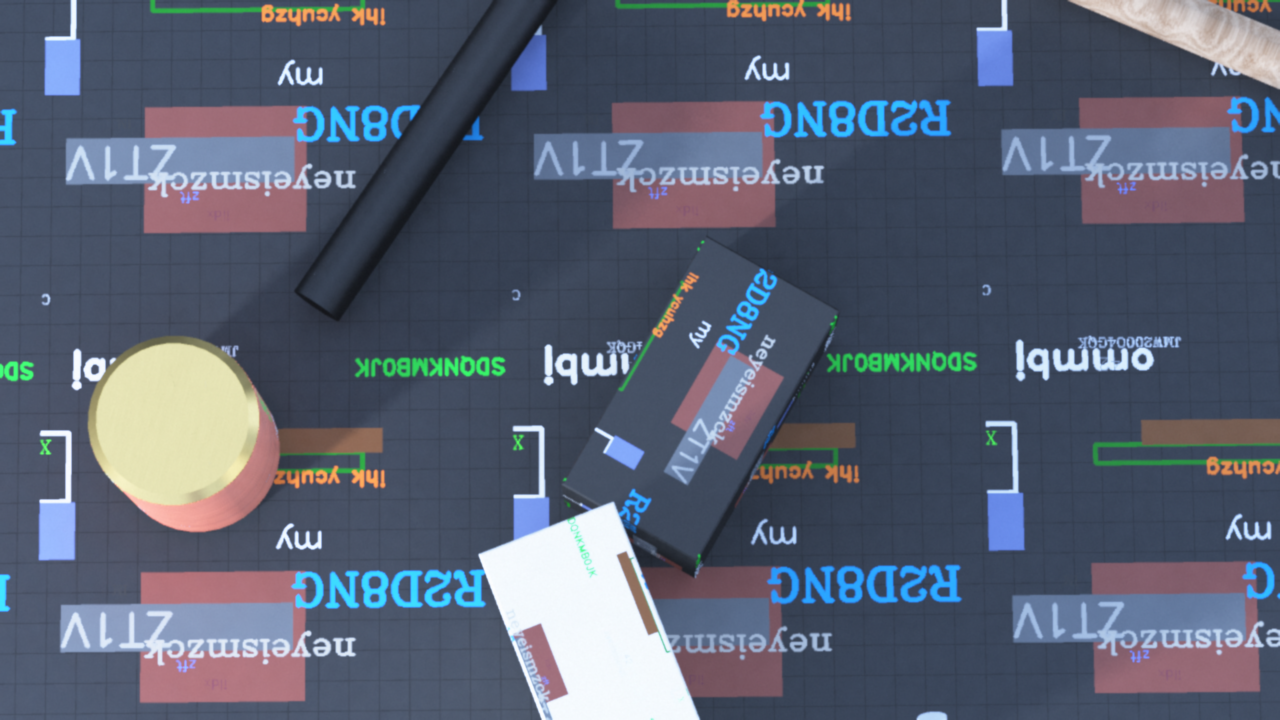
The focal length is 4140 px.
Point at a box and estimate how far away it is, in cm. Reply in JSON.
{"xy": [701, 404], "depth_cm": 182.0}
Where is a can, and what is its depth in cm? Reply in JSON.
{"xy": [184, 433], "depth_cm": 178.2}
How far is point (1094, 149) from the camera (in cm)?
191.3
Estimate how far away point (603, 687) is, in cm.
167.1
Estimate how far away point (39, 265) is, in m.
1.906
